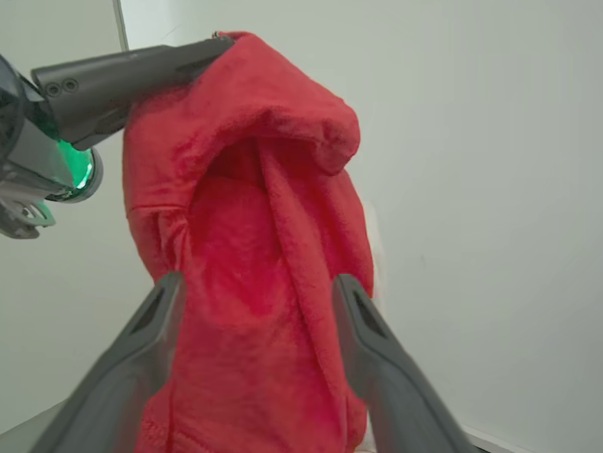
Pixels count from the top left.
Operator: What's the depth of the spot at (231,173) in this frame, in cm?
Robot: That's 16.7 centimetres.
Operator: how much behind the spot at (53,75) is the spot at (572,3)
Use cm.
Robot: The gap is 29.0 centimetres.
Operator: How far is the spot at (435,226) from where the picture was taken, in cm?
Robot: The depth is 59.3 centimetres.
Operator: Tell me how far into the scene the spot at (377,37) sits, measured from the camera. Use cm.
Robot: It's roughly 56.3 centimetres from the lens.
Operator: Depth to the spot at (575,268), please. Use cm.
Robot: Estimated at 49.9 centimetres.
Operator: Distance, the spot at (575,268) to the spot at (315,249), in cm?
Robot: Estimated: 47.6 centimetres.
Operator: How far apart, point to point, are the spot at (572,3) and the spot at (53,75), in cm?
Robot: Roughly 52.0 centimetres.
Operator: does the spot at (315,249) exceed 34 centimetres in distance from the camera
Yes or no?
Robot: no
